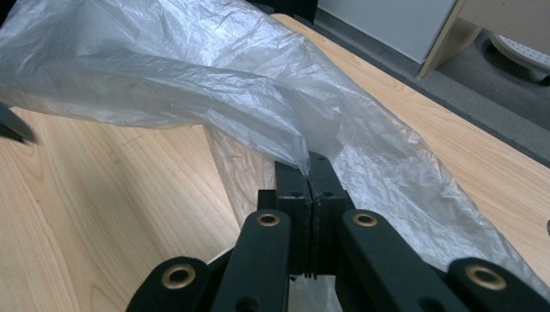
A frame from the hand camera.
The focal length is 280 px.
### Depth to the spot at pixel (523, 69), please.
roughly 153.6 cm

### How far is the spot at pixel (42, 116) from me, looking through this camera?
roughly 35.3 cm

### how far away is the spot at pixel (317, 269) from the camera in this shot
roughly 7.9 cm

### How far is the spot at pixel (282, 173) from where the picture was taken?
roughly 9.3 cm

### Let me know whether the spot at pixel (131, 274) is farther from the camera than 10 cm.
yes

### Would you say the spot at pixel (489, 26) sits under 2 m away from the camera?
yes

